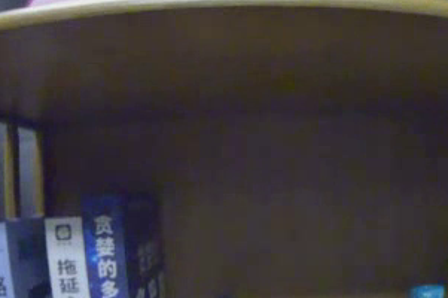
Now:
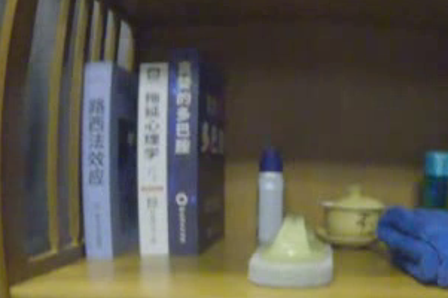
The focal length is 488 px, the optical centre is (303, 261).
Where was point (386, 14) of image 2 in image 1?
[360, 106]
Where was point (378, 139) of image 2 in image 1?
[350, 258]
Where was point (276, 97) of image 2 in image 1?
[223, 216]
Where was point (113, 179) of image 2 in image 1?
out of view
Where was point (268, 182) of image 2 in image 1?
out of view
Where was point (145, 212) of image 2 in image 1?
out of view
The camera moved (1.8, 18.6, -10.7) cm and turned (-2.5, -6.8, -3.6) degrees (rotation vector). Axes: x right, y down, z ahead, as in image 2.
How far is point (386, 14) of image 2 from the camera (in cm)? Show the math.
Match in image 1: (360, 106)
Lens distortion: too large to triangulate
Depth ≈ 58.8 cm
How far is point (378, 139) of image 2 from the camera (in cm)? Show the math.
Match in image 1: (350, 258)
Lens distortion: too large to triangulate
Depth ≈ 69.6 cm
